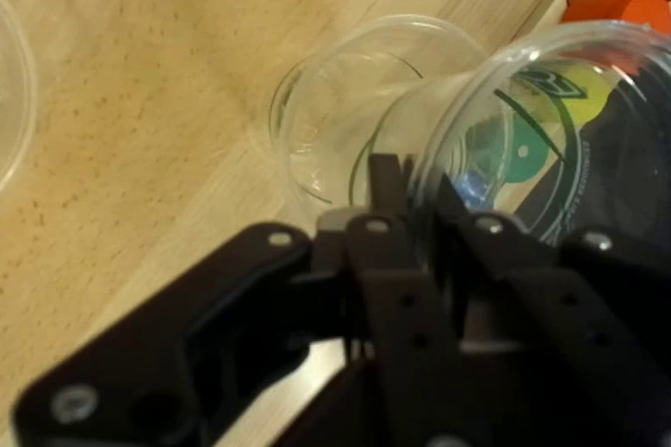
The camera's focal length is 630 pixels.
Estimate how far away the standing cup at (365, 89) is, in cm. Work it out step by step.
Physical size: about 11.2 cm
Edge pixels: (285, 174), (432, 18)
Size in the image = sqrt((432 - 285)^2 + (174 - 18)^2) = 214 px
Distance = focal length * physical size / size in the image = 630 * 11.2 / 214 = 33.0 cm
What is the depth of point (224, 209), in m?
0.318
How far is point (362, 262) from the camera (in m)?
0.113
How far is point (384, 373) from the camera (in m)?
0.080
